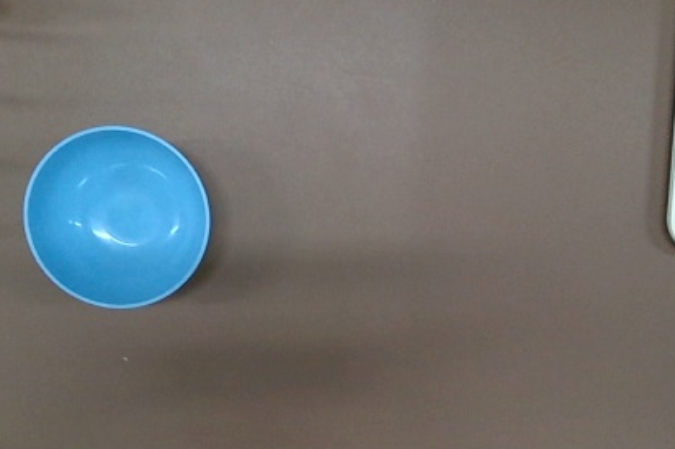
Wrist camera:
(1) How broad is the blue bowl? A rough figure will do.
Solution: 134 mm
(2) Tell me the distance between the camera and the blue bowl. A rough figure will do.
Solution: 502 mm
